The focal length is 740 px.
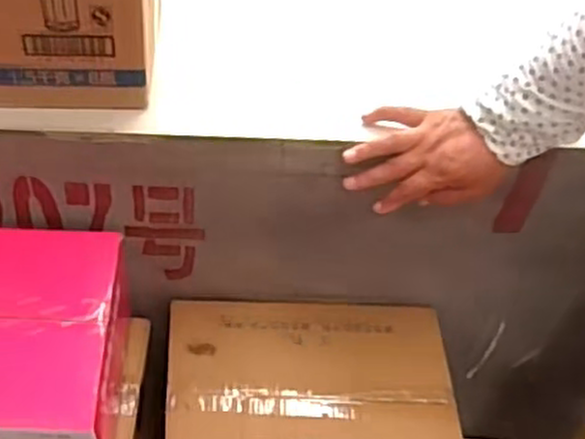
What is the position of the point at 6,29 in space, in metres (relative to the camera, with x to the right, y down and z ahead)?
(-0.293, -0.194, 0.732)

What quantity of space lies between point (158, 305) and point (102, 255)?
0.570ft

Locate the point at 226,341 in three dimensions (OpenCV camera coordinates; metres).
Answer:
(-0.089, 0.162, 0.964)

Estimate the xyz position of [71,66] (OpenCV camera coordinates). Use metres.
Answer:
(-0.237, -0.163, 0.771)

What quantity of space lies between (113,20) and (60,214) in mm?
267

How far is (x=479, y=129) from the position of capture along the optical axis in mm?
798

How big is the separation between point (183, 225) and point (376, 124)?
0.257m

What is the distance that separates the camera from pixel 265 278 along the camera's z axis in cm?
105.3

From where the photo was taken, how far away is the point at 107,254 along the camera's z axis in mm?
858

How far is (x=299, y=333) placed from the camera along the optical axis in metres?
0.987

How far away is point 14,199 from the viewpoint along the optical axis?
86.4 cm

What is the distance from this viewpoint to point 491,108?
784 mm

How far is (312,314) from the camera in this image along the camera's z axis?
3.399 feet

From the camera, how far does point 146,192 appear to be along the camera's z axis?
86.5cm

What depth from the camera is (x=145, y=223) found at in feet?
2.963
